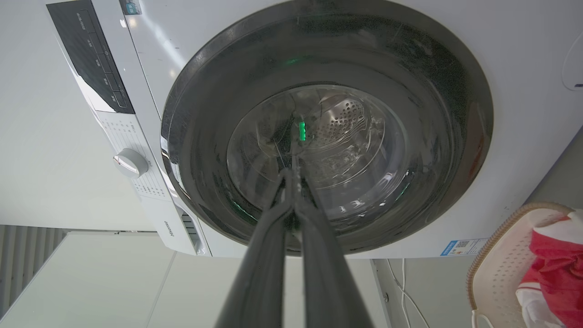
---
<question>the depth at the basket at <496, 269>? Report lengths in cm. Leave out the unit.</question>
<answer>44.5</answer>
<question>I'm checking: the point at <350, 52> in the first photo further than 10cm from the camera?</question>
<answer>Yes</answer>
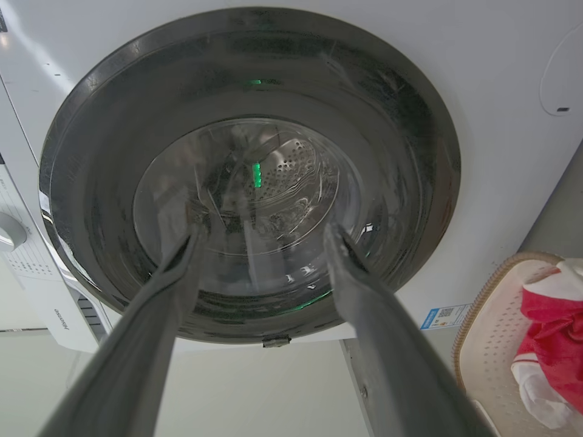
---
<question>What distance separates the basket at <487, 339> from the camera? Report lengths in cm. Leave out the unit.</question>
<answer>51.6</answer>
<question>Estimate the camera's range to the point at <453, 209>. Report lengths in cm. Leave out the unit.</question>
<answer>40.6</answer>
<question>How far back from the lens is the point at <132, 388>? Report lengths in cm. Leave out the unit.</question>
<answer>6.1</answer>
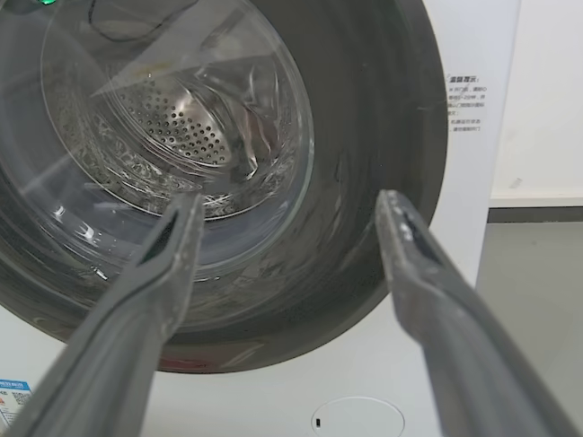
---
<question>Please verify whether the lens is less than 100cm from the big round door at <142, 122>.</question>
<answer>Yes</answer>
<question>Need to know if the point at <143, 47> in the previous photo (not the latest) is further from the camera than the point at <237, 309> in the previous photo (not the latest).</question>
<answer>No</answer>
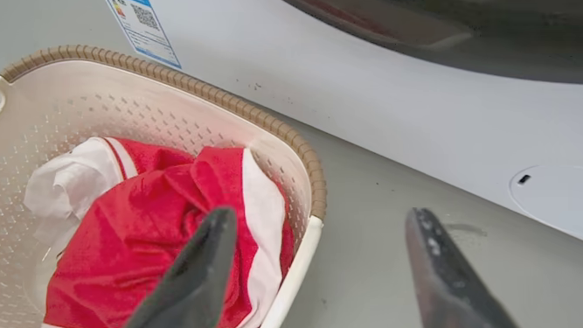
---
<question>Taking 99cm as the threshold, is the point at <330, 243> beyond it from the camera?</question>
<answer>No</answer>
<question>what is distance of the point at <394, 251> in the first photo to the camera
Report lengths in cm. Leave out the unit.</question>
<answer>54.0</answer>
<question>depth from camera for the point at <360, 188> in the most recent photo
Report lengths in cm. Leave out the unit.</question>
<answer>47.6</answer>
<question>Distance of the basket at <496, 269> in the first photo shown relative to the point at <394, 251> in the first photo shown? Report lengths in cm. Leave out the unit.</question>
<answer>19.8</answer>
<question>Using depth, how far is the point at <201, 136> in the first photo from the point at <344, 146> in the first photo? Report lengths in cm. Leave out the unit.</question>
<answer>25.6</answer>
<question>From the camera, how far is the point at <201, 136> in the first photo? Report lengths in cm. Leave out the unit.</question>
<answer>32.1</answer>
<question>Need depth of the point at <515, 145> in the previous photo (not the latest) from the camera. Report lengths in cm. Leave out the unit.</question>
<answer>96.1</answer>
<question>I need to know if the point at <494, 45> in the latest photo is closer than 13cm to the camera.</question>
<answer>No</answer>
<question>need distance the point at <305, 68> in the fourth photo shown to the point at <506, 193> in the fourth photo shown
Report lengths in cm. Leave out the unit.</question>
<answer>22.5</answer>
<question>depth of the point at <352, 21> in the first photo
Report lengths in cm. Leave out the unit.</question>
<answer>22.9</answer>
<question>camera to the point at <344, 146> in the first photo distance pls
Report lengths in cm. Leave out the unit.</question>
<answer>43.1</answer>
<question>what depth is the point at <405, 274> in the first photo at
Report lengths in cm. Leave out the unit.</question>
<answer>103.9</answer>
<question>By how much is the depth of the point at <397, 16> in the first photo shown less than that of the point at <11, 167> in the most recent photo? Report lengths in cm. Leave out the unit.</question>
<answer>19.5</answer>
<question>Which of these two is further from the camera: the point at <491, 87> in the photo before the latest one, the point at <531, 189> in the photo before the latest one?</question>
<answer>point at <531, 189> in the photo before the latest one</answer>
